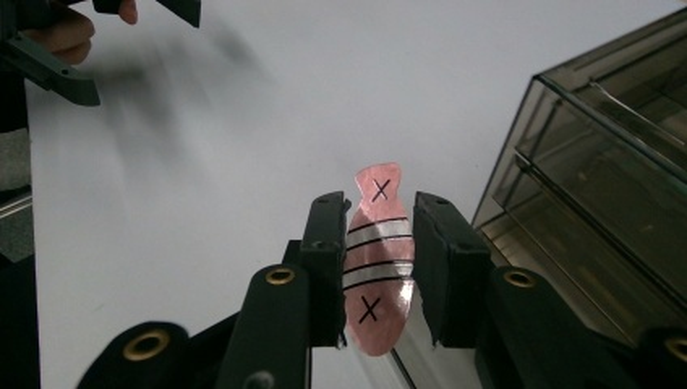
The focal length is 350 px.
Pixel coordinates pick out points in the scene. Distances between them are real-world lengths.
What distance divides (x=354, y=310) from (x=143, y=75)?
31.0 cm

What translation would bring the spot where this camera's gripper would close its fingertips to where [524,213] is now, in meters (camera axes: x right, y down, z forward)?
(0.066, -0.001, 0.031)

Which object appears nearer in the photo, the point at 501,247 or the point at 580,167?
the point at 580,167

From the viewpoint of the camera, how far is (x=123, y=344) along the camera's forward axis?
5.6 cm

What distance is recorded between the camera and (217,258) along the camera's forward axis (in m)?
0.201

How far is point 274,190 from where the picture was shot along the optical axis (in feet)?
0.729

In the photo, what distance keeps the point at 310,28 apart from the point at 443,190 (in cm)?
20.3

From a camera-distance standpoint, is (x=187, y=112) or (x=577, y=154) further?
(x=187, y=112)

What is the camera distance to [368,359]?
16.3 centimetres

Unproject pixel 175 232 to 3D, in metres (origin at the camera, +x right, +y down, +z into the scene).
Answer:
(-0.101, 0.023, 0.214)

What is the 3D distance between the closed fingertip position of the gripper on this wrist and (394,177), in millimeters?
21

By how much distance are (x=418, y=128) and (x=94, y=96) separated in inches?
7.56

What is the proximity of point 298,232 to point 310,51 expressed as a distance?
172 millimetres

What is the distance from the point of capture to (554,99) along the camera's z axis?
107 mm

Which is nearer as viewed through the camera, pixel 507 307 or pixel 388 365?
pixel 507 307

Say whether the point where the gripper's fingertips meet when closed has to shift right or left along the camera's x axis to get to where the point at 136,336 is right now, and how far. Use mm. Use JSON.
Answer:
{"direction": "left", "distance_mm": 43}

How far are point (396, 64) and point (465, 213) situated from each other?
13.9cm

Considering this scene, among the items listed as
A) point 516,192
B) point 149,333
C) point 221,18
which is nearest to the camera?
point 149,333

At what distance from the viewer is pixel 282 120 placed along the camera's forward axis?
255 millimetres

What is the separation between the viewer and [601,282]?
123 mm

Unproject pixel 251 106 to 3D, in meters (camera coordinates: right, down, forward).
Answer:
(-0.069, -0.068, 0.268)

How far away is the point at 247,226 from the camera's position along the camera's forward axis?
0.210m

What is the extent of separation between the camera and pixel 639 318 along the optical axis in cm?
11.5

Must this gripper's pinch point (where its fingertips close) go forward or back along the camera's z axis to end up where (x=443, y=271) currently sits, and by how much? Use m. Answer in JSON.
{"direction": "back", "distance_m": 0.038}

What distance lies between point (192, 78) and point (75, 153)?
106mm

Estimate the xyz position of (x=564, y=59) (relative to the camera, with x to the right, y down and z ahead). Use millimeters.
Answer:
(161, -99, 253)

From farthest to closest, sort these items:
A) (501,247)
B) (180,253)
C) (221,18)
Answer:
(221,18) → (180,253) → (501,247)
